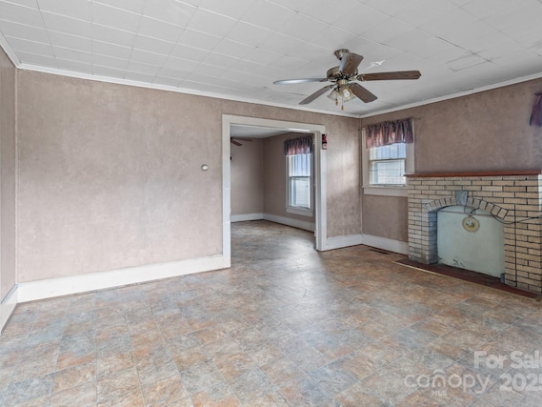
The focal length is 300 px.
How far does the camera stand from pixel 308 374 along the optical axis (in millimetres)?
2068

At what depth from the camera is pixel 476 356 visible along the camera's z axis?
7.44ft

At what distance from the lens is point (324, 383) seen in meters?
1.97

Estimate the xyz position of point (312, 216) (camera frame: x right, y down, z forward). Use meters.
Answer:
(1.07, 0.34, 7.63)

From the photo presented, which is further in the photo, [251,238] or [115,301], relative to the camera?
[251,238]

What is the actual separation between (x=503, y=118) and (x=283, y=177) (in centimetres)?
553

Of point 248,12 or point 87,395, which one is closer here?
point 87,395

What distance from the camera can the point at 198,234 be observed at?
4.35 m

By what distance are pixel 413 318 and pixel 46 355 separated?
10.4 ft

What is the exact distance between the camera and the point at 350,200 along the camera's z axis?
5.98 m

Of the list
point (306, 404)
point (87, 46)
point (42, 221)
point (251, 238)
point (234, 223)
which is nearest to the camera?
point (306, 404)

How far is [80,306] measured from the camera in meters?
3.19

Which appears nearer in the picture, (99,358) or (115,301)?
(99,358)

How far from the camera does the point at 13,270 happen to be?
3.21 m

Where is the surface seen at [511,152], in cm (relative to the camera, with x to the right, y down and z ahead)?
(314, -67, 393)

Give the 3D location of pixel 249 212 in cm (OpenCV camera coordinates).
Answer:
(-72, 28, 969)

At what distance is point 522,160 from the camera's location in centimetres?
383

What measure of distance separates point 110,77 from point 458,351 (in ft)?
14.9

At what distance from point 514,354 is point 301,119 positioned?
4155mm

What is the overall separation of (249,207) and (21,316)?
7037 mm

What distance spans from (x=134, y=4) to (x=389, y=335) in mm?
3317

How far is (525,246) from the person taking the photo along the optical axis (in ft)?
12.0

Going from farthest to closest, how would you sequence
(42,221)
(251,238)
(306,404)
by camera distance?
(251,238)
(42,221)
(306,404)
